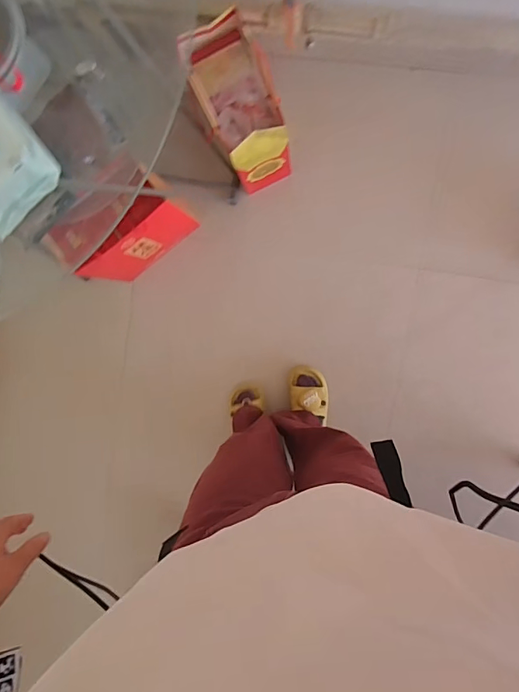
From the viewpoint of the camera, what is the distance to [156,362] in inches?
49.00

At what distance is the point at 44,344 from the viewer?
1293 millimetres

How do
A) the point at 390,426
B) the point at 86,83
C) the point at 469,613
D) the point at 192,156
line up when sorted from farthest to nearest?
the point at 390,426 > the point at 192,156 > the point at 86,83 > the point at 469,613

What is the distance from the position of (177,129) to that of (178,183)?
0.14 meters

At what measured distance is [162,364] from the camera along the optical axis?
1240 mm

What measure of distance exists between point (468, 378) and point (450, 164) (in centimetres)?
56.6

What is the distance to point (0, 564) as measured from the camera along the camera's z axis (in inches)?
16.65

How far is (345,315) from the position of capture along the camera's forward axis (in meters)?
1.28

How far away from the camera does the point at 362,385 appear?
127.4 centimetres

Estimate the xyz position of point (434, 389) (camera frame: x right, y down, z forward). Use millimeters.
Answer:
(490, 120, 1201)

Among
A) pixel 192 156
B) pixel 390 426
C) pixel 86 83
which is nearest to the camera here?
pixel 86 83

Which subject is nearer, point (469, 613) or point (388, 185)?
point (469, 613)

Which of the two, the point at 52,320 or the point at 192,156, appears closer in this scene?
the point at 192,156

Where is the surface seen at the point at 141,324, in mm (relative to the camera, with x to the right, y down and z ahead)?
(-343, -63, 1240)

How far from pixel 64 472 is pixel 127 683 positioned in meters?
1.31

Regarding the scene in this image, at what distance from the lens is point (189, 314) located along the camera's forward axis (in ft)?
4.14

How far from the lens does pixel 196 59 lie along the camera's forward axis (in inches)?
33.81

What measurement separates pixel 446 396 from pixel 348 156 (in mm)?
719

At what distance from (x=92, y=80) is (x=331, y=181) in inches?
26.83

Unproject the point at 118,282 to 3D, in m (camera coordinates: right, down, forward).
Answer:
(-0.402, -0.182, 1.218)

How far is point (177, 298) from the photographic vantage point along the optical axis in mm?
1236

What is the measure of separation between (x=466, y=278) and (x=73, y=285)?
1097 millimetres

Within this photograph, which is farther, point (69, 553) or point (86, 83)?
point (69, 553)
